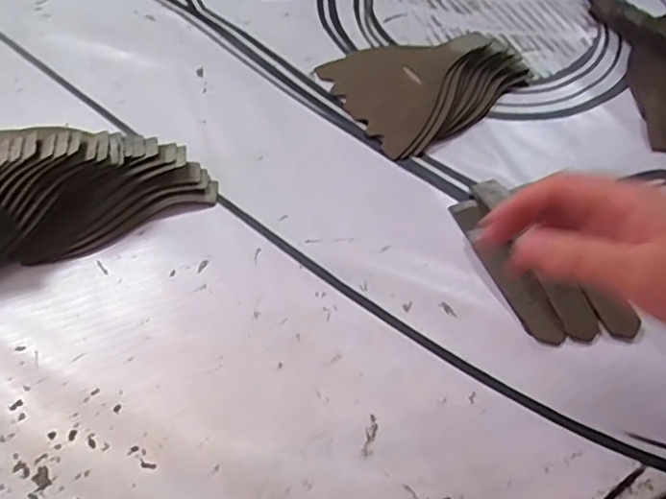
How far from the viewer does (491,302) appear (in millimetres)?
443

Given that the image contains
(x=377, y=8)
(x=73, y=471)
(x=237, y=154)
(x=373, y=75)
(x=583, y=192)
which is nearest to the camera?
(x=583, y=192)

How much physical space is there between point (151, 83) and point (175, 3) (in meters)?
0.144

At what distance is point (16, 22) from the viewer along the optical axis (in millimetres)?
605

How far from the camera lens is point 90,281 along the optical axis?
0.426 m

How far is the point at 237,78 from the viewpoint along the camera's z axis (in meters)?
0.576

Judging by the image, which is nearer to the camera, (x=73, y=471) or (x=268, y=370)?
(x=73, y=471)

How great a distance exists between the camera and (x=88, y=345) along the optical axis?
39.7cm

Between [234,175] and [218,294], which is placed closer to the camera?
[218,294]

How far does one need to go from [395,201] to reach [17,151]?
0.296 meters

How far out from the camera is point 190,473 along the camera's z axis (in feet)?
1.152

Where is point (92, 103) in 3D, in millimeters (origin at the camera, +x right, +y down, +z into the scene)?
(-225, -137, 540)

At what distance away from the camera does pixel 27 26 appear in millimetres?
600

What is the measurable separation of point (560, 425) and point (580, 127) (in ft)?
1.067

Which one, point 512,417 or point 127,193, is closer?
point 512,417

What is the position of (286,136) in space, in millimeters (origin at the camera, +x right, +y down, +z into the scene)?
(-43, -105, 535)

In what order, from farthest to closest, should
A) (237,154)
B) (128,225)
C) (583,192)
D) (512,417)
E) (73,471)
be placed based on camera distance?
(237,154), (128,225), (512,417), (73,471), (583,192)

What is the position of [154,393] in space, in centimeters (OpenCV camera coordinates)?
(-11.8, 9.5, 37.9)

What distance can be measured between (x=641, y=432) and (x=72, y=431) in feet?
1.238

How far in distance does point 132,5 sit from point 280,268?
15.06 inches

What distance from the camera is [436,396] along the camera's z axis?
0.395 meters

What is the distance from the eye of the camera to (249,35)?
625 mm

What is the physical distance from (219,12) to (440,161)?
315mm
